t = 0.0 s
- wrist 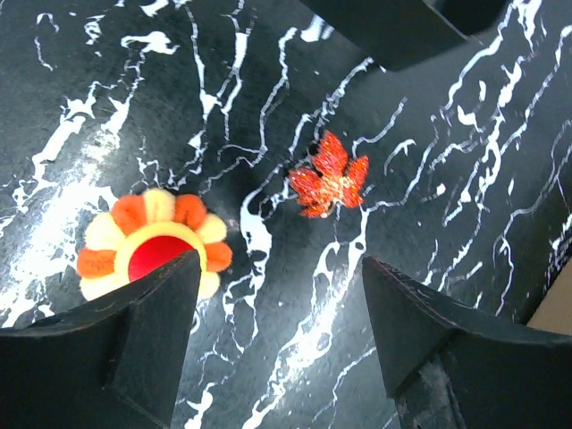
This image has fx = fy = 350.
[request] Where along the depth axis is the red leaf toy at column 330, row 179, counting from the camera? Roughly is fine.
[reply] 19 centimetres
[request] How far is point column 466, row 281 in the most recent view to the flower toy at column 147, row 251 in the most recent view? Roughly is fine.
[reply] 20 centimetres
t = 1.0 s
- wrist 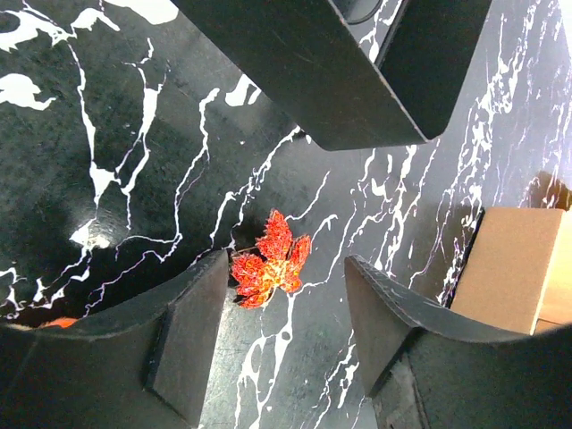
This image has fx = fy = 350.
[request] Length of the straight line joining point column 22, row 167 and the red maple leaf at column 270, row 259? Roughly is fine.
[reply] 10 centimetres
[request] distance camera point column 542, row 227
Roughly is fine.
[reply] 29 centimetres
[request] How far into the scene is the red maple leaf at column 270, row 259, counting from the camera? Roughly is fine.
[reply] 16 centimetres
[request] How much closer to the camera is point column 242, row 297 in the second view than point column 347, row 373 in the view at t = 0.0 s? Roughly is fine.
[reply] 6 centimetres
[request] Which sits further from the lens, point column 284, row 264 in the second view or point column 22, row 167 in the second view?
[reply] Point column 284, row 264 in the second view
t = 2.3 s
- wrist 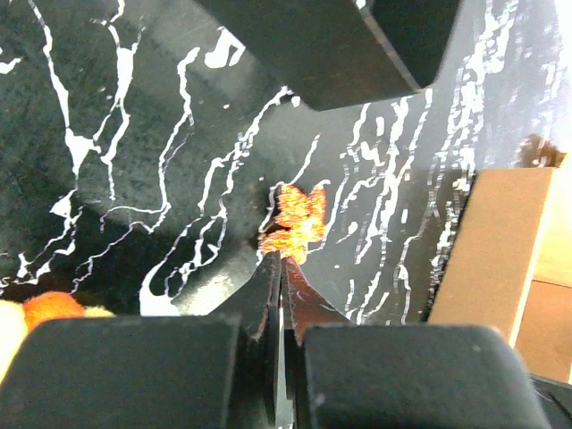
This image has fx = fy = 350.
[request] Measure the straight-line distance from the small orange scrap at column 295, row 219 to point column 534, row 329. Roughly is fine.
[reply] 45 centimetres
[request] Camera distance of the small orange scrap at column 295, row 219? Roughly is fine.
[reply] 17 centimetres
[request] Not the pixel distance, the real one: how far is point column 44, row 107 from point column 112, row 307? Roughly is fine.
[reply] 7 centimetres
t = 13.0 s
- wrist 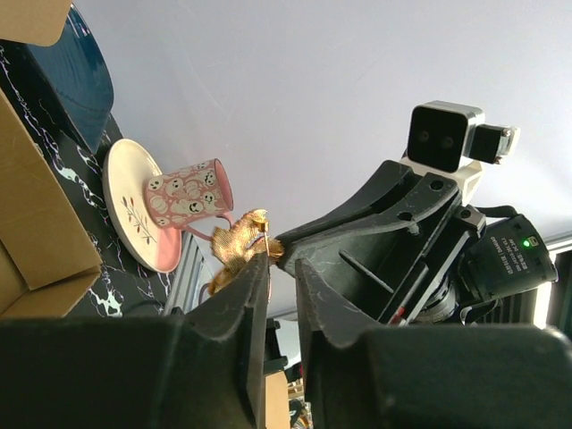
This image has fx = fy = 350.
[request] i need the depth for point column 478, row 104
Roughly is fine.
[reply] 65 centimetres
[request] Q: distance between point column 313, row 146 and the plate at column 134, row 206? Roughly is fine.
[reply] 33 centimetres
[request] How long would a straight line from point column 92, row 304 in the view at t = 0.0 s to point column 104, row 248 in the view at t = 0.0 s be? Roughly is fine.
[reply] 7 centimetres
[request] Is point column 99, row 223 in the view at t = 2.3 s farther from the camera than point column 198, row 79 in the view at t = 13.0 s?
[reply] No
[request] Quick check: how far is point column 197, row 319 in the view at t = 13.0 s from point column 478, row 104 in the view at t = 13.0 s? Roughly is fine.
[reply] 73 centimetres
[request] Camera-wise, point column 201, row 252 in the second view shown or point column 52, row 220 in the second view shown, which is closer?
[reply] Point column 52, row 220 in the second view shown
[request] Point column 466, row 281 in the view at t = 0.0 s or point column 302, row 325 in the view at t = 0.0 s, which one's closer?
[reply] Point column 302, row 325 in the view at t = 0.0 s
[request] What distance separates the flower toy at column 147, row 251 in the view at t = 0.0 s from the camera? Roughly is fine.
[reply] 15 centimetres
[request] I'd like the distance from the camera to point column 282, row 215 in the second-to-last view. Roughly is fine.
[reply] 17 centimetres
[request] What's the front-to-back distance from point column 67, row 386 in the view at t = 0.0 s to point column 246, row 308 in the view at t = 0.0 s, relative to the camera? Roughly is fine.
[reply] 13 centimetres
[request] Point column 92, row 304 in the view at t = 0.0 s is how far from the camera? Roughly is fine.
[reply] 9 centimetres
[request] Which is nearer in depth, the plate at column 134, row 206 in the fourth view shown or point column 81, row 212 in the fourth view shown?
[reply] Point column 81, row 212 in the fourth view shown
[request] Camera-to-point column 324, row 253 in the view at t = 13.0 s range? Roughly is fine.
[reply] 17 centimetres
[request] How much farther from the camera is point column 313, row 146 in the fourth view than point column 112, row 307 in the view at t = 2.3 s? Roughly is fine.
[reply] 53 centimetres
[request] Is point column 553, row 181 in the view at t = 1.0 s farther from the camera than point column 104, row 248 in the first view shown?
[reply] Yes
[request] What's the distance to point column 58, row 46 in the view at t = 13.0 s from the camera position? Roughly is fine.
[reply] 40 centimetres
